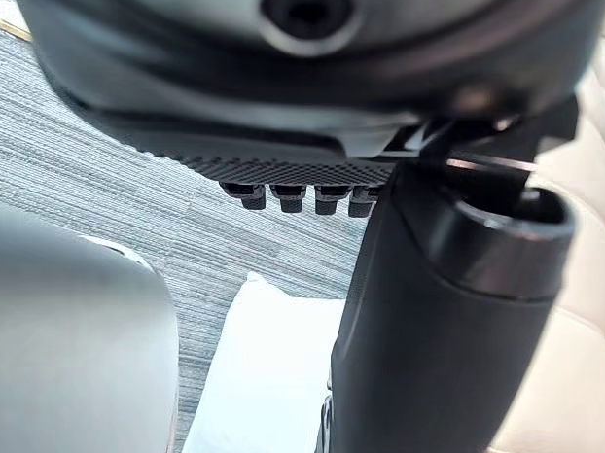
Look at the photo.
When you look at this photo, can you tell me which of the two, the point at (22, 248) or the point at (201, 229), is positioned farther away from the camera that took it?
point at (201, 229)

Along the viewing direction, how far away is the point at (544, 213)? (Unit: inches)
1.9

does the point at (13, 57) exceed 14 in in distance from the camera
Yes

Figure out whether the point at (362, 399) or the point at (8, 306) is nearer the camera.
point at (362, 399)

